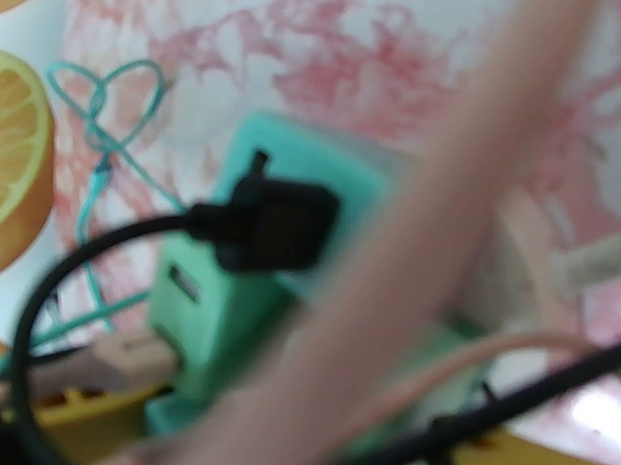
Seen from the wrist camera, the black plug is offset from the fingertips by 1.4 cm to the left.
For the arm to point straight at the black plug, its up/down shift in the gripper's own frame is 4.1 cm up.
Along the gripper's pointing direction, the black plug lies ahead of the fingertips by 1.4 cm.
